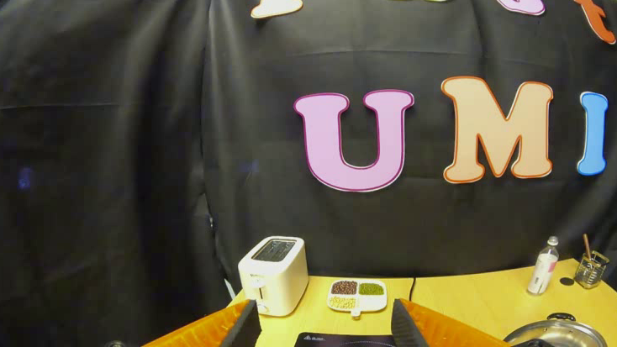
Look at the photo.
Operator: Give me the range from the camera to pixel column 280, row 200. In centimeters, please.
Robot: 78 centimeters.
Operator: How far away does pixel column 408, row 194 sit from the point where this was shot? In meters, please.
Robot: 0.66 meters.
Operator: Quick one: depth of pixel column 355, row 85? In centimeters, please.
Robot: 67 centimeters.
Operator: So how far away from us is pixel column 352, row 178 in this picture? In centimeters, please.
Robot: 70 centimeters.
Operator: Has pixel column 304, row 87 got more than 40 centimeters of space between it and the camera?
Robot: Yes.
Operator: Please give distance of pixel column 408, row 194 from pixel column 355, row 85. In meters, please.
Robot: 0.36 meters.
